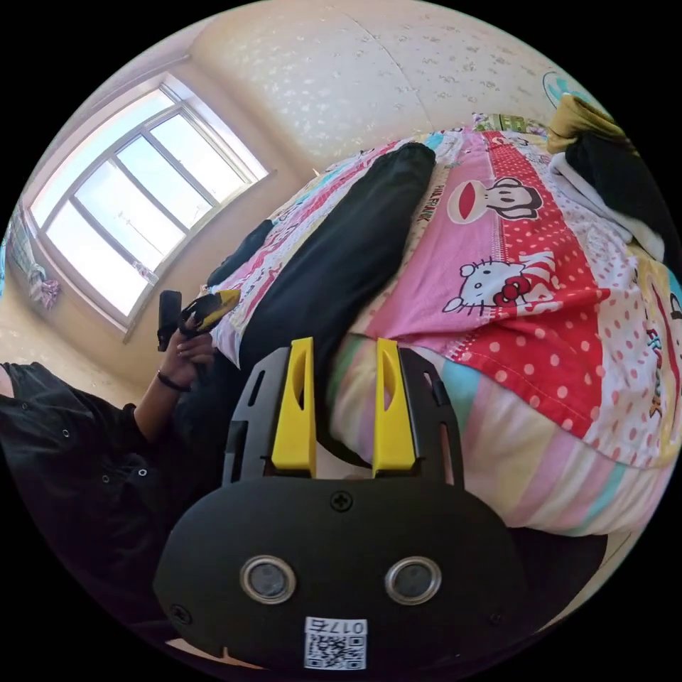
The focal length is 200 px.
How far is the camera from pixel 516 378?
9.4 cm

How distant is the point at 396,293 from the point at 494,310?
0.319 ft

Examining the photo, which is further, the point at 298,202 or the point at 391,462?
the point at 298,202

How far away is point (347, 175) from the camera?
750 millimetres

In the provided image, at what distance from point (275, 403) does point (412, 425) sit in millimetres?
56

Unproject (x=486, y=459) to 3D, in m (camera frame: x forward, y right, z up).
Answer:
(0.090, 0.089, -0.067)

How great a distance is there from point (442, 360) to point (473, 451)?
65 millimetres

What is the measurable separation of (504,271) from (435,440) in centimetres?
16.7

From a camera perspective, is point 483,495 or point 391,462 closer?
point 391,462

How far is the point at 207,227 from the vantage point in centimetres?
115.8

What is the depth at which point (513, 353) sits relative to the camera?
10.1 centimetres

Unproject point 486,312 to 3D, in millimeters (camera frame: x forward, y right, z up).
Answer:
(119, 104, 26)

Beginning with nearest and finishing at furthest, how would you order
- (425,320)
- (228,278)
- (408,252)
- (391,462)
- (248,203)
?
(391,462) < (425,320) < (408,252) < (228,278) < (248,203)

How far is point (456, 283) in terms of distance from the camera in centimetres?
15.8

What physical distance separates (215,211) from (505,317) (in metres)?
1.949

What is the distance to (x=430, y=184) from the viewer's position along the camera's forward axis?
0.323 meters

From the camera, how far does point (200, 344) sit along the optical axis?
0.290m

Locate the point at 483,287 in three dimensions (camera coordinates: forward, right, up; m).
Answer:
(0.136, 0.119, 0.051)

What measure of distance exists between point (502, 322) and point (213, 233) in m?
1.773

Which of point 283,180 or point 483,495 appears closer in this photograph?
point 483,495

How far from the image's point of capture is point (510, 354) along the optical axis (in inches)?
4.03

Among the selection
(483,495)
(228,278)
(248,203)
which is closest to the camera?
(483,495)

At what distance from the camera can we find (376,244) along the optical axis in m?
0.232
